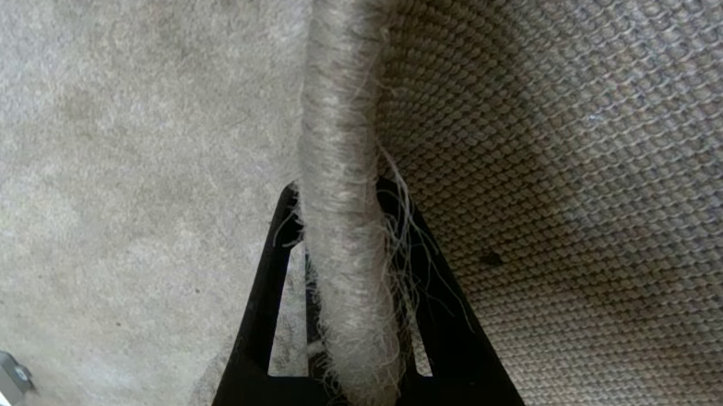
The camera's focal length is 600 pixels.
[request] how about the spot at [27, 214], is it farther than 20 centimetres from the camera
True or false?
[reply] True.
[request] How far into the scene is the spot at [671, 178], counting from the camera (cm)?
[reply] 20.3 centimetres.
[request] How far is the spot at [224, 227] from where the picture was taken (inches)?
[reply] 13.6 inches.
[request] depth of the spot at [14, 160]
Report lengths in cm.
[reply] 36.8 centimetres.
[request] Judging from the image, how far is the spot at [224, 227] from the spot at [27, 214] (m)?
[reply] 0.167 metres.
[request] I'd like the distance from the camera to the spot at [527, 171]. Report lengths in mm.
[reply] 210 millimetres.
